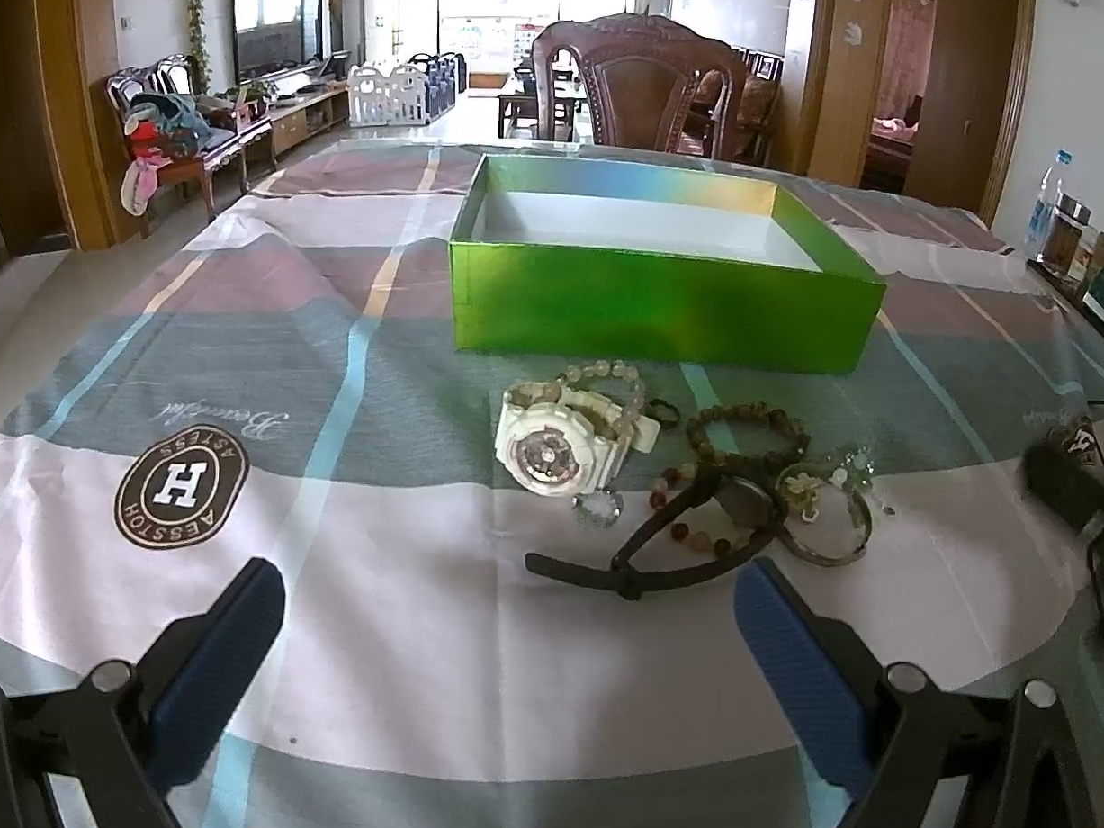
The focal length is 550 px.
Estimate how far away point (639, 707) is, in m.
0.172
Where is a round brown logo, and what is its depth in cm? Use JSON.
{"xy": [179, 492], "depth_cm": 24.2}
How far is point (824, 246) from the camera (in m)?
0.365
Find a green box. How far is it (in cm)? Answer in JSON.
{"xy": [574, 256], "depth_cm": 29.2}
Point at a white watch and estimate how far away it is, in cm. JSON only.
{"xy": [559, 444], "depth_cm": 23.5}
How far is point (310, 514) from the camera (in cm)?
23.8
